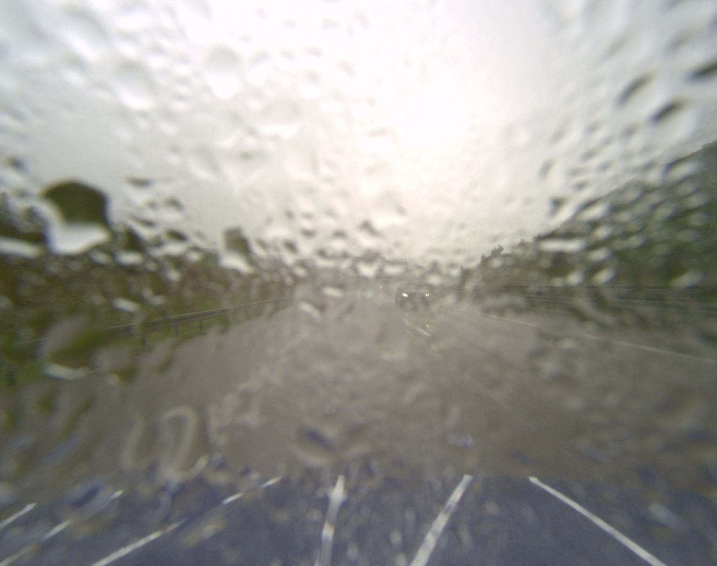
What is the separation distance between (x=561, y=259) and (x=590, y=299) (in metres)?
55.6

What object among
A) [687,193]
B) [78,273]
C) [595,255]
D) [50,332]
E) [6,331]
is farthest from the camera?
[595,255]

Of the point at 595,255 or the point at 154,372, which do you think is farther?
the point at 595,255

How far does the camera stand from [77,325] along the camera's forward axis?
12562 millimetres

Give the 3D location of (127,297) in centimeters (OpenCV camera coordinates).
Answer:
(-1119, 73, 1748)

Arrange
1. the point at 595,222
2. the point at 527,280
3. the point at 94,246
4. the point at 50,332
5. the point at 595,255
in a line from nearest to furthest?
the point at 50,332 < the point at 94,246 < the point at 595,255 < the point at 595,222 < the point at 527,280

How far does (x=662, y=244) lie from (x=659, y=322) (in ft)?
134

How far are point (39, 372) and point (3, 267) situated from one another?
8.09m

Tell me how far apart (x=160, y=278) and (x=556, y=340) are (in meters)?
23.3

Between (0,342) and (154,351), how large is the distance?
13.3 feet

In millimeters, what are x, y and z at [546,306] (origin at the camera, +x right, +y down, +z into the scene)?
(9867, 1279, 20139)

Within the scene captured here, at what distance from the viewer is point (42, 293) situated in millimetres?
13501

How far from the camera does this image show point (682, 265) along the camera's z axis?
1622 inches

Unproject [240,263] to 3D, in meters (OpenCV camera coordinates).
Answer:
(-19.76, -3.21, 60.94)

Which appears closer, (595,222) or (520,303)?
(520,303)

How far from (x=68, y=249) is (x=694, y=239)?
55667mm

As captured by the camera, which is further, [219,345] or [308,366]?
[219,345]

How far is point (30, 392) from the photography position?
624 cm

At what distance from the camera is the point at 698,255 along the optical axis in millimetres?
39247

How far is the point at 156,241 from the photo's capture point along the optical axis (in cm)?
2374

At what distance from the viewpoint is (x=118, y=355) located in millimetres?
10618

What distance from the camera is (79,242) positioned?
18.8 meters

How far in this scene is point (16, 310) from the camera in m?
11.3
